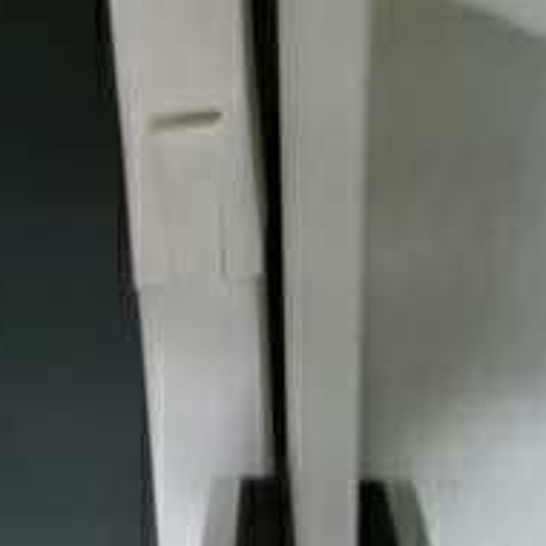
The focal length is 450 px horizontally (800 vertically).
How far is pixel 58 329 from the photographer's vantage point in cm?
11.2

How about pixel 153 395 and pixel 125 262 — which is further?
pixel 125 262

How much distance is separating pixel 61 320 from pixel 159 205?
49 mm

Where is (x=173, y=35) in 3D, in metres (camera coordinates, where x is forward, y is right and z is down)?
(0.073, -0.016, -0.021)

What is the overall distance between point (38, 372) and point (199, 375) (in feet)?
0.181

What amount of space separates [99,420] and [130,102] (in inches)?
2.30

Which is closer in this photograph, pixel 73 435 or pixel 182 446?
pixel 182 446

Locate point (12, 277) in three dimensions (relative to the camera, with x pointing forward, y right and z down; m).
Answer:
(0.110, -0.062, 0.001)

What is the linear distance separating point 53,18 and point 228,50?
0.050m

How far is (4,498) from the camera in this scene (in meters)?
0.120

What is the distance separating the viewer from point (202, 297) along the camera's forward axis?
8.0cm

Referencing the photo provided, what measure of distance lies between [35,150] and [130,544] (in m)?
0.060

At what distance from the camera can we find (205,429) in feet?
0.273

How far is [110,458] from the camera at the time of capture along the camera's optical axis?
11.7cm

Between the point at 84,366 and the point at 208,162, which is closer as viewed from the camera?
the point at 208,162

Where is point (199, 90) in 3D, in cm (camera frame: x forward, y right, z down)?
(7.5, -1.2, -1.7)

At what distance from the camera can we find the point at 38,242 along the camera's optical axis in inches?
4.28

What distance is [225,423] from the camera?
83 mm

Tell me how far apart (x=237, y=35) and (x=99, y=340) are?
0.061 m

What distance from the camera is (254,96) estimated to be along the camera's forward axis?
0.252ft

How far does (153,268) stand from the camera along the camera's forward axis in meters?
0.079
